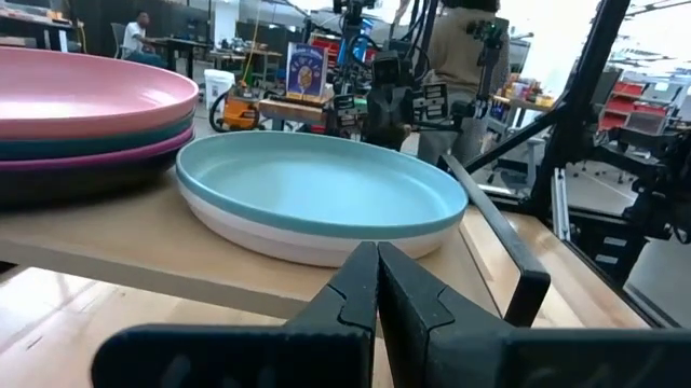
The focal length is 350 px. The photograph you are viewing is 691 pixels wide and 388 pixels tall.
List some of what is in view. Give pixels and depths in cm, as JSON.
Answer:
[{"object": "cream plate", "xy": [282, 243], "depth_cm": 16.9}]

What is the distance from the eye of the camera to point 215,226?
184 millimetres

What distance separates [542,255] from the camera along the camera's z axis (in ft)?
1.991

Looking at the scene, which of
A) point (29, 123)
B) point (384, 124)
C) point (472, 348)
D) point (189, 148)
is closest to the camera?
point (472, 348)

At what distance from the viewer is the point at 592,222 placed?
723mm

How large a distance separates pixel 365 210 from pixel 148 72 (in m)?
0.226

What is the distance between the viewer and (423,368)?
0.204 feet

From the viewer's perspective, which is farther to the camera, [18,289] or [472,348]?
[18,289]

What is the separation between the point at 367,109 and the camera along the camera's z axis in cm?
58.1

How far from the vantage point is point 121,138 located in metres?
0.182

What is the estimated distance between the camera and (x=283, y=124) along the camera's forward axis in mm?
1924

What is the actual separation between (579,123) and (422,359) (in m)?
0.800

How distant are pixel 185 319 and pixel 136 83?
219 mm

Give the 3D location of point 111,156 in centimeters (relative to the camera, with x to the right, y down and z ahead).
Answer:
(-12.3, -2.1, 18.1)

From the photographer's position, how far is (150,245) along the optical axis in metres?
0.170

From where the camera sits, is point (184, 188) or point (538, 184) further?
point (538, 184)

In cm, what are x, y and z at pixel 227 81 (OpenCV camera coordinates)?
(-171.7, -164.9, 496.6)

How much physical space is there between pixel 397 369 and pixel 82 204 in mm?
197
